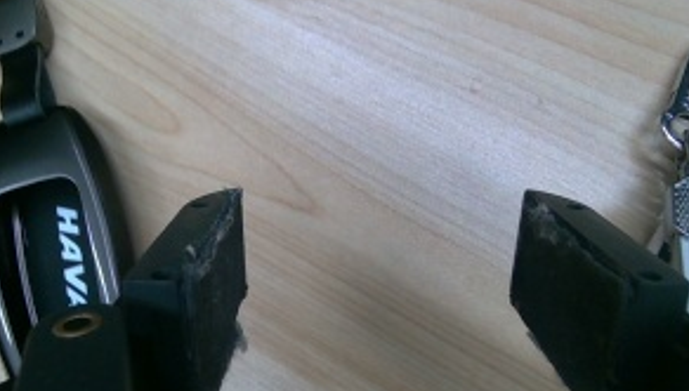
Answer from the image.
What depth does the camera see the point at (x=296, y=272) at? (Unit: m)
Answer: Close to 0.144 m.
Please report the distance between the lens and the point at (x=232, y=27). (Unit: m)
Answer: 0.162 m or so.
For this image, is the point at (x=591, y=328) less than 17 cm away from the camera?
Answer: yep
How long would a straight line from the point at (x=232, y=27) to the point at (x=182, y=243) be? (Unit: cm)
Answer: About 10.5 cm apart.
